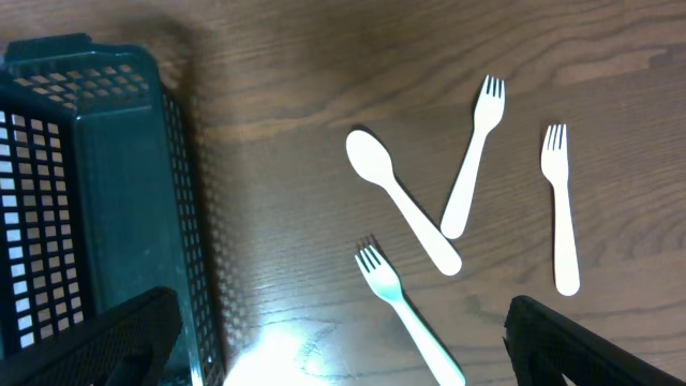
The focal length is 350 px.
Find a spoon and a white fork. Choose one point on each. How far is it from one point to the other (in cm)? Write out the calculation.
Spoon: at (368, 154), depth ≈ 31.7 cm
White fork: at (489, 108), depth ≈ 32.4 cm
Difference in the image plane ≈ 12.2 cm
Depth difference = 32.4 - 31.7 = 0.7 cm
Straight-line distance = √(difference in the image plane² + depth difference²) = √(12.2² + 0.7²) = 12.2 cm
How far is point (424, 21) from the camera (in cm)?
33.2
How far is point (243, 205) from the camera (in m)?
0.319
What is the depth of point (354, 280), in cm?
32.0
